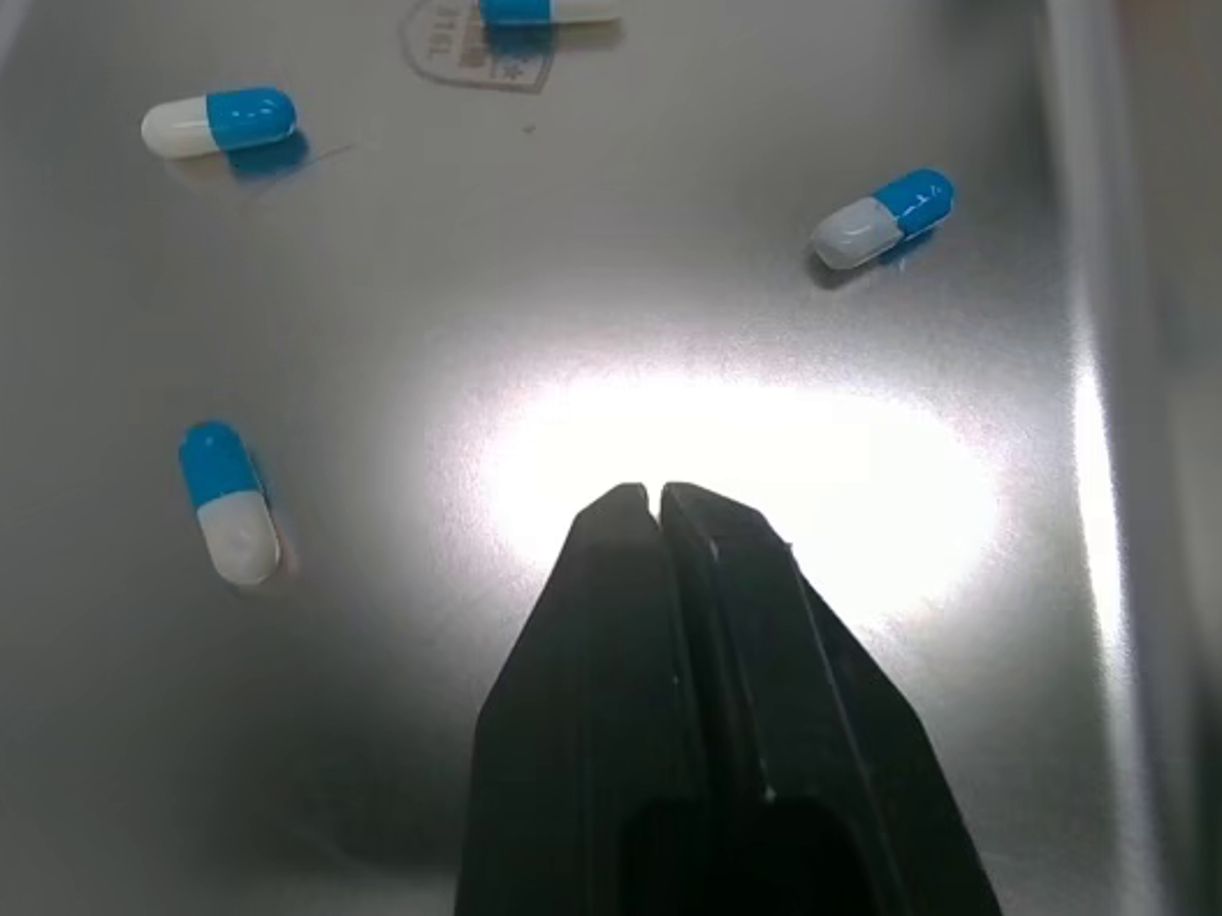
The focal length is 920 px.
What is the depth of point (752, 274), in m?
0.119
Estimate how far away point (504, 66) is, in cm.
13.3
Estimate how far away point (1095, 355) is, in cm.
11.3
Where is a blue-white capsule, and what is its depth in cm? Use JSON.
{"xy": [219, 471], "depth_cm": 10.4}
